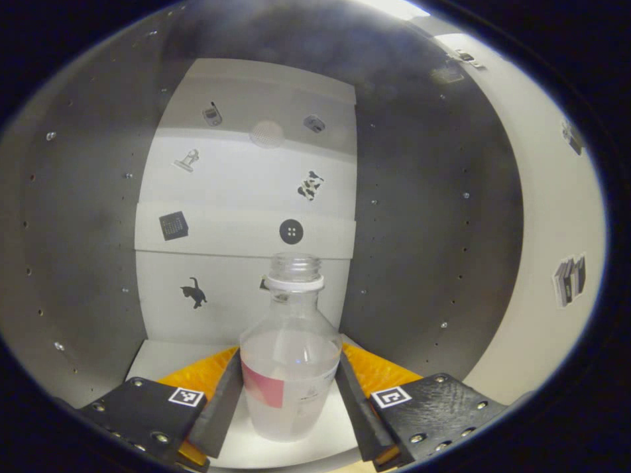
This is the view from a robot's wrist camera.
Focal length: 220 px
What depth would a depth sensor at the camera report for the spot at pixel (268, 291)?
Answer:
312 mm.
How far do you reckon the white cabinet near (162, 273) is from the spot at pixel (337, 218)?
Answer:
296 mm.
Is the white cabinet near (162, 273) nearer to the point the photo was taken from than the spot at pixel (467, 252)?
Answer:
No.
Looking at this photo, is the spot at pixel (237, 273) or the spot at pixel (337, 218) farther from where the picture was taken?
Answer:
The spot at pixel (337, 218).
